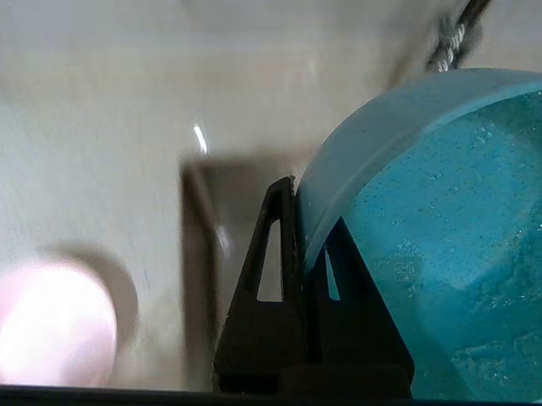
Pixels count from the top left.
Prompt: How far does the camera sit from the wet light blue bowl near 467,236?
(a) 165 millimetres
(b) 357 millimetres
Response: (a)

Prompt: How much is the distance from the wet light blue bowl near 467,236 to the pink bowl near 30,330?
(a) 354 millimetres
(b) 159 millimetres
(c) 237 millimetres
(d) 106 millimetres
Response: (a)

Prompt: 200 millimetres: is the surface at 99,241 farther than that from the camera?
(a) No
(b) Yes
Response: (b)

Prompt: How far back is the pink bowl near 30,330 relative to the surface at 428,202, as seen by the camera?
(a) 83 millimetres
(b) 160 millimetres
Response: (b)

